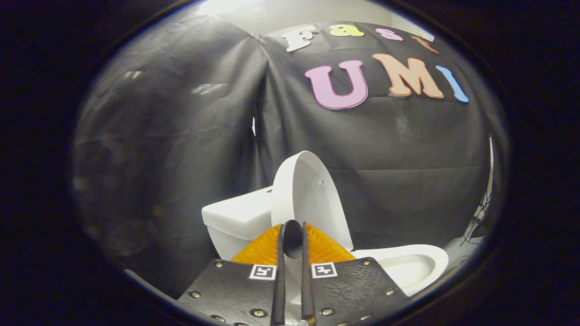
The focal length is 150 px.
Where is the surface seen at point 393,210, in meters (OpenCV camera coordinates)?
(0.469, 0.226, 0.560)

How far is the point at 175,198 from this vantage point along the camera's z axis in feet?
1.25

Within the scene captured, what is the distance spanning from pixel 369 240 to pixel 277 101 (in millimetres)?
992

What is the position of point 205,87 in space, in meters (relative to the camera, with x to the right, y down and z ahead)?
(-0.385, -0.408, 0.469)

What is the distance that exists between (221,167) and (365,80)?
79.6cm

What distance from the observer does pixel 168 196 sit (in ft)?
1.20

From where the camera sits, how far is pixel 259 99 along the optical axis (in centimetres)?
69.5

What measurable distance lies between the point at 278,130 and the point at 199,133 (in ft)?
1.24

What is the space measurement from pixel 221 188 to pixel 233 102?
1.390ft

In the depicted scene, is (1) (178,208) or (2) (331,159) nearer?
(1) (178,208)

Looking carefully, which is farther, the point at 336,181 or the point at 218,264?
the point at 336,181

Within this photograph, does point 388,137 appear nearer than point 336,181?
Yes

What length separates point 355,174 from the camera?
2.110ft

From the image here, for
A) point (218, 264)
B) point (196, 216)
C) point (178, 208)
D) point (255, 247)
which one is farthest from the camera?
point (196, 216)

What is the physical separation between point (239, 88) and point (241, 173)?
45.9 centimetres

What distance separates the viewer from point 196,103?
44.7cm

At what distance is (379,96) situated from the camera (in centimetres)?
53.3

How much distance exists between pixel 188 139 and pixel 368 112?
29.92 inches

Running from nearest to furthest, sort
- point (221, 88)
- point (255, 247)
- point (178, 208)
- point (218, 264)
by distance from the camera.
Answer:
point (218, 264) < point (255, 247) < point (178, 208) < point (221, 88)

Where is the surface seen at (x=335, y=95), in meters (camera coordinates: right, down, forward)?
(0.213, -0.426, 0.642)

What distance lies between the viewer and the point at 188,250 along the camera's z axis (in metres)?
0.36

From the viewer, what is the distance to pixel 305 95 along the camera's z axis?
2.341 ft

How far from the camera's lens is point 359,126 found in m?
0.61
